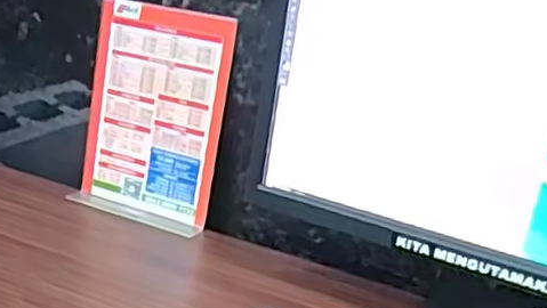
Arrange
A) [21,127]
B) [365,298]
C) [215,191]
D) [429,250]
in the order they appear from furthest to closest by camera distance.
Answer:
[21,127] → [215,191] → [365,298] → [429,250]

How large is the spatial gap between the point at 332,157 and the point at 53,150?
0.389 metres

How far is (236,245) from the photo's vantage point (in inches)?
29.30

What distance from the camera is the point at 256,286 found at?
67.7 centimetres

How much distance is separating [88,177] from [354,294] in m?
0.311

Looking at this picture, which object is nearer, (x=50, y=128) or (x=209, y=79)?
(x=209, y=79)

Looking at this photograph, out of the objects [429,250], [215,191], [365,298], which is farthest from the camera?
[215,191]

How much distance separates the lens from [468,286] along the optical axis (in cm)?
70.0

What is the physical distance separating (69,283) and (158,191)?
0.161 m

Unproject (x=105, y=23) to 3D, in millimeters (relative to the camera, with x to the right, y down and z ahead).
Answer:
(-175, -136, 759)

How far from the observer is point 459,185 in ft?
1.869

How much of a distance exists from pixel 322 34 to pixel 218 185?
0.238m

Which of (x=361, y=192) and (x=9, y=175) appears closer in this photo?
(x=361, y=192)

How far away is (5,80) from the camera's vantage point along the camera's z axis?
847 mm

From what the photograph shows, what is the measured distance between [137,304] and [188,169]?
16.9cm

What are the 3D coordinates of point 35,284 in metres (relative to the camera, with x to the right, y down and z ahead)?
(-0.206, 0.114, 0.619)

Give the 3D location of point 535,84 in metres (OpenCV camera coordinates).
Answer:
(0.173, -0.046, 0.526)

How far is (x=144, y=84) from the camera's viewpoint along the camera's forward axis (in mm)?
753

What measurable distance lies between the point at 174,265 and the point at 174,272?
0.040 ft

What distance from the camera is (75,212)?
0.772m

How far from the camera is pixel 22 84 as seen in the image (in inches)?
32.95

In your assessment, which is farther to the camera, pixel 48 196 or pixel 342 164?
pixel 48 196

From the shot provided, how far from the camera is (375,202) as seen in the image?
600 mm
